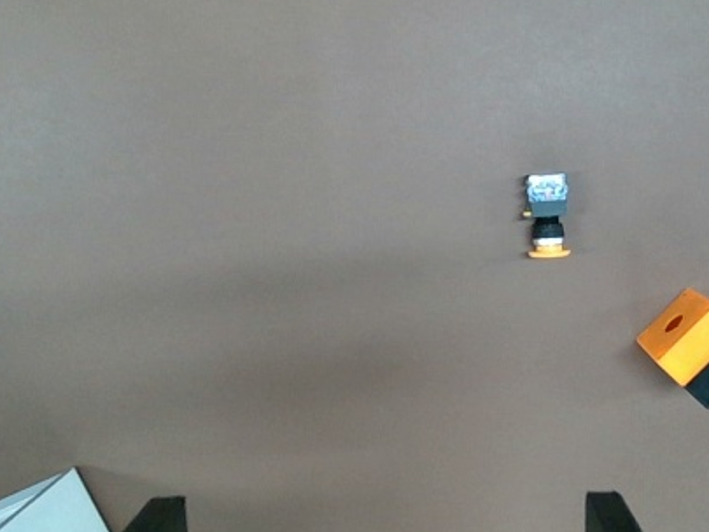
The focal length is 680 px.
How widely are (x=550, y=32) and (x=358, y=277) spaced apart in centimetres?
29.1

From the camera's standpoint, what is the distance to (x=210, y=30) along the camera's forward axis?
644 mm

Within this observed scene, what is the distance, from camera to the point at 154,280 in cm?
69.7

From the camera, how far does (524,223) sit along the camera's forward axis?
63.0cm

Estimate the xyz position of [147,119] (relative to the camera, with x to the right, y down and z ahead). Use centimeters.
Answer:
(-19.5, -14.0, 66.9)

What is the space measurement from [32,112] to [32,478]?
0.381 metres

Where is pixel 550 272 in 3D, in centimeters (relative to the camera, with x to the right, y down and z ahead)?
(18.8, 0.6, 63.4)

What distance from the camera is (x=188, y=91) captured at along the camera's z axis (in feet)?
2.159

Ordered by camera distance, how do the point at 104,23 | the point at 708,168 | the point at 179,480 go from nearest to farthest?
the point at 708,168 < the point at 104,23 < the point at 179,480

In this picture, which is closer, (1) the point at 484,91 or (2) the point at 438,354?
(1) the point at 484,91

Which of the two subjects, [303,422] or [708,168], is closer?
[708,168]

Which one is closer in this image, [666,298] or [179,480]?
[666,298]

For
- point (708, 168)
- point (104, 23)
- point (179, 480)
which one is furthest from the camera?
point (179, 480)

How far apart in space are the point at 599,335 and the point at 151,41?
51.0 cm

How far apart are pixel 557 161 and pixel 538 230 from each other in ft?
0.220

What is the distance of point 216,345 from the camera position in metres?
0.699

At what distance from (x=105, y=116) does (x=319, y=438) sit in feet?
1.242

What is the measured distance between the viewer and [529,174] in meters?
0.621

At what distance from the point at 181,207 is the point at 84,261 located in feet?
0.377

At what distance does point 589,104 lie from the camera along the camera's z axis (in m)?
0.601

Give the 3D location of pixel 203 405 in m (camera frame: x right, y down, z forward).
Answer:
(-0.152, 0.142, 0.713)

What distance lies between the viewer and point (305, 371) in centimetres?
69.0

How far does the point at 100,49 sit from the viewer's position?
0.664m
